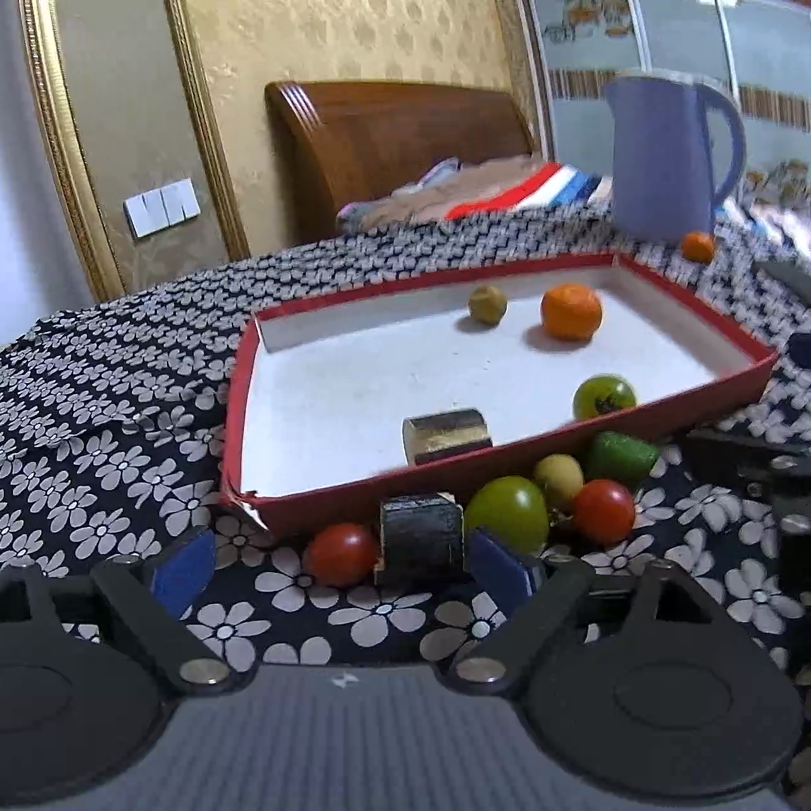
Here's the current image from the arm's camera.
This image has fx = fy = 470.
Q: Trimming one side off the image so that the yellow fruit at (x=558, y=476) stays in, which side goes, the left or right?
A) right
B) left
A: B
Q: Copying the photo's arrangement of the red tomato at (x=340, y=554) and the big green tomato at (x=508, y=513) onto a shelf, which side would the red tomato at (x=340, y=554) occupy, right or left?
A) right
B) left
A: B
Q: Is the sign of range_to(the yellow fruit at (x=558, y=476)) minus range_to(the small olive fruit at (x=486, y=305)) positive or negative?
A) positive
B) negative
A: B
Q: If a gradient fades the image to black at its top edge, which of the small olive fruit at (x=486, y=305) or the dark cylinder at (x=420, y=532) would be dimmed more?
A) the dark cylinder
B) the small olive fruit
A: B
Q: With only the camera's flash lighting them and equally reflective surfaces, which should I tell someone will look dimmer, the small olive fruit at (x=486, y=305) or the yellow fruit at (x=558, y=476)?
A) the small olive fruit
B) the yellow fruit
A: A
